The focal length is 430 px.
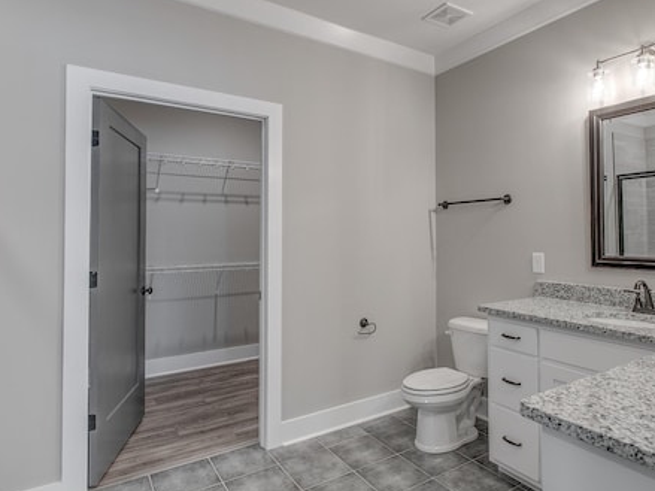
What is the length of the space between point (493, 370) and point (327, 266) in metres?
1.22

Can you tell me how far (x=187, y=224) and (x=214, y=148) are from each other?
2.56ft

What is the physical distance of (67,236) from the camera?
2208 mm

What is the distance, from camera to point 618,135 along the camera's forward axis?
2.10m

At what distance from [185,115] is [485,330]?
331 centimetres

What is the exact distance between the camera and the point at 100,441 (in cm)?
241

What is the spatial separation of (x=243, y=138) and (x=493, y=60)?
258 cm

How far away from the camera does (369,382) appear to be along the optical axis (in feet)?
10.2

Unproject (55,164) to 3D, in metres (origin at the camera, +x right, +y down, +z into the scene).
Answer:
(-1.26, -0.38, 2.19)

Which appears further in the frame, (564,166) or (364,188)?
(364,188)

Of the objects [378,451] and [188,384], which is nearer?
[378,451]

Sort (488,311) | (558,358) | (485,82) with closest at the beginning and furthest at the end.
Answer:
(558,358) → (488,311) → (485,82)

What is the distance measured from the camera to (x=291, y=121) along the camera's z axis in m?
2.77

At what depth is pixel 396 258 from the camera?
3201 millimetres

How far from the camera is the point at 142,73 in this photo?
2.36 m

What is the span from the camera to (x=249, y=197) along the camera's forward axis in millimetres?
4577

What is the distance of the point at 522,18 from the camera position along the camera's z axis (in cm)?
258

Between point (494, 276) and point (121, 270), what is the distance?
2.35 meters

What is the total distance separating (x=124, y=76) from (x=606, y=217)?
2629 millimetres

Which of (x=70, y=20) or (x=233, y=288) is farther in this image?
(x=233, y=288)

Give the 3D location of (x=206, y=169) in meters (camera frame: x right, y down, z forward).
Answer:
(-1.14, -0.74, 4.32)

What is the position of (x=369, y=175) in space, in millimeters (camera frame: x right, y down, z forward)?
(312, -507, 3068)

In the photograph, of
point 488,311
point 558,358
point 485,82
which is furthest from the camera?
point 485,82
